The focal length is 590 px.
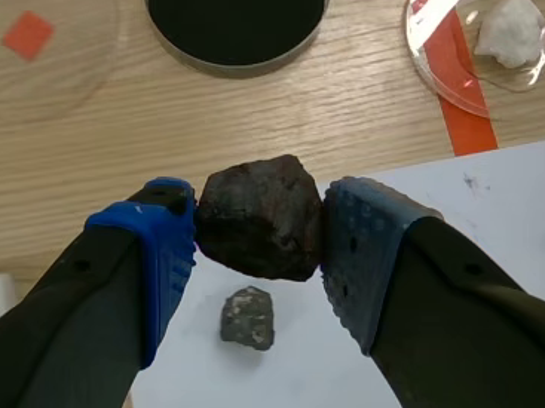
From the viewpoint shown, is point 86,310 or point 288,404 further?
point 288,404

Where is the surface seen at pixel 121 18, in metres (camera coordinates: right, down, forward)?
(-0.073, -0.089, 0.274)

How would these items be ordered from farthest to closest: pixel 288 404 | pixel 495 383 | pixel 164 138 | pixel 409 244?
pixel 164 138 > pixel 288 404 > pixel 409 244 > pixel 495 383

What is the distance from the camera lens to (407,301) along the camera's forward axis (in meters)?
0.118

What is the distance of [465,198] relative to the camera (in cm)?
26.5

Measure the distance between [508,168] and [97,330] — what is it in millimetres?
222

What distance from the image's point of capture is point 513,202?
26.6 centimetres

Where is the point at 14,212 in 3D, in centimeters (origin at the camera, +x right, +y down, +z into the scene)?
(-11.5, 0.4, 24.9)

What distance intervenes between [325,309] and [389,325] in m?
0.125

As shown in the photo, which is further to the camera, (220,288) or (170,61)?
(170,61)

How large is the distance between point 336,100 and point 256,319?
0.356ft

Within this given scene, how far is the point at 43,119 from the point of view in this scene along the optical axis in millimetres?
261

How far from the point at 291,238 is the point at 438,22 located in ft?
0.609

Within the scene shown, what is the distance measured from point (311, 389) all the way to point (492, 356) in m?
0.159

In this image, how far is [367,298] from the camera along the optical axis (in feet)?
0.433

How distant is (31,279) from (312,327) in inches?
4.80

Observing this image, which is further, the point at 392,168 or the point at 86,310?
the point at 392,168

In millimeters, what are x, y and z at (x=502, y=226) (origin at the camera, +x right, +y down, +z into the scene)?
(99, 10, 264)

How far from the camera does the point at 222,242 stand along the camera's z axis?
0.479 ft

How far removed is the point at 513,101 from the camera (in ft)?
0.911

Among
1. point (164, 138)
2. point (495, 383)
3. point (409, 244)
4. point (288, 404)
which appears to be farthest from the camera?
point (164, 138)

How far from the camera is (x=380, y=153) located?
26.8cm

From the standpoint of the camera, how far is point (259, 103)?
0.269 meters
